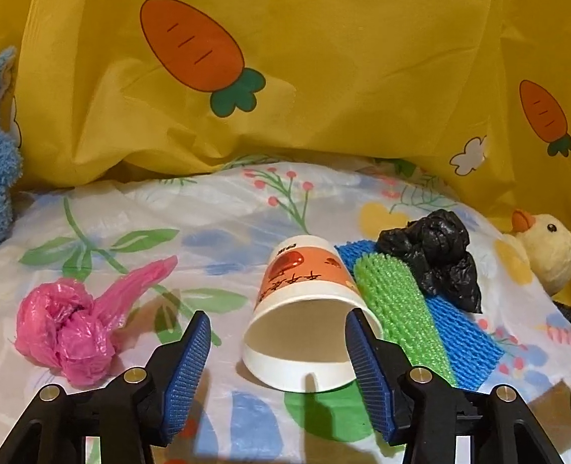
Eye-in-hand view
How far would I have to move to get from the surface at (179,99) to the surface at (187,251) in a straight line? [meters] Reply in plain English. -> Around 0.173 metres.
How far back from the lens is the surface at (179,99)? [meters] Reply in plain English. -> 0.294 metres from the camera.
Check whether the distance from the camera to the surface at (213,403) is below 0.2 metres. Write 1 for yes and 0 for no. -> 1
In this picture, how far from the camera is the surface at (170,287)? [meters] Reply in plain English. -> Approximately 0.205 metres.
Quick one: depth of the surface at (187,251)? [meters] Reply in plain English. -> 0.235 metres from the camera.
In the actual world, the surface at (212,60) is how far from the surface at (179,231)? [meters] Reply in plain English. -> Just about 0.188 metres.
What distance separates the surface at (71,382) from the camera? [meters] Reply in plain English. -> Close to 0.120 metres.
